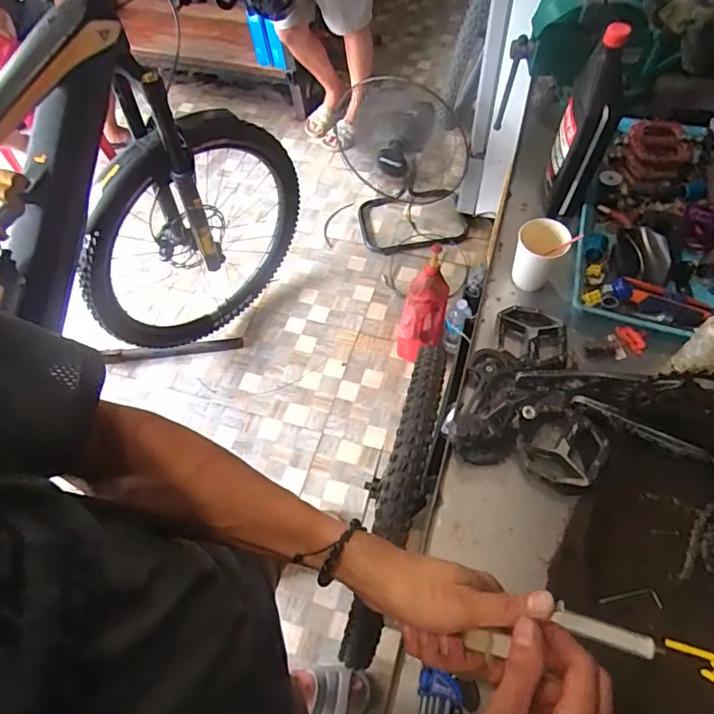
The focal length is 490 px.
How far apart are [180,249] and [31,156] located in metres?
0.688

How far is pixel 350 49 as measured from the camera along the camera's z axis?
2.311 metres

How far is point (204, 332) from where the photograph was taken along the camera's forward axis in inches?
68.21

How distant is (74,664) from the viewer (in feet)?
0.747

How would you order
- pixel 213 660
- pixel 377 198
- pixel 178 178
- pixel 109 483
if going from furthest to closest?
pixel 377 198
pixel 178 178
pixel 109 483
pixel 213 660

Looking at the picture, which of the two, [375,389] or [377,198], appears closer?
[375,389]

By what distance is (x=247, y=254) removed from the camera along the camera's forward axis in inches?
69.66

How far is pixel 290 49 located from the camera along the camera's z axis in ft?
6.576

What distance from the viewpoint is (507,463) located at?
2.086 feet

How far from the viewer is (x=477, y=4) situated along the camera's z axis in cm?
166.4

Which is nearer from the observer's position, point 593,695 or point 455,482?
point 593,695

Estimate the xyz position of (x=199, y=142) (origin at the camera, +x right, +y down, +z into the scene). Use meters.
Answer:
(-0.374, -0.511, 1.167)

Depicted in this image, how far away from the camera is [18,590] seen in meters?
0.214

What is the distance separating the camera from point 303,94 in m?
2.382

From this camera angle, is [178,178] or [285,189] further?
[285,189]

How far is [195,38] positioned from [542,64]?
79.94 inches

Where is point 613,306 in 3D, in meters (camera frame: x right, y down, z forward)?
(0.373, -0.073, 0.712)

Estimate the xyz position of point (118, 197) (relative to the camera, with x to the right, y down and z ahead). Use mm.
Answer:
(-547, -366, 1121)

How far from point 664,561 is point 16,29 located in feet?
7.503

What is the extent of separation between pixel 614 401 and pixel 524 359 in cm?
12.2

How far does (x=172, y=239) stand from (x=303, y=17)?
4.093ft

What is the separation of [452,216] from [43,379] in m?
1.974

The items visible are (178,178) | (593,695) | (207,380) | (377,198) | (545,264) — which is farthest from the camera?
(377,198)
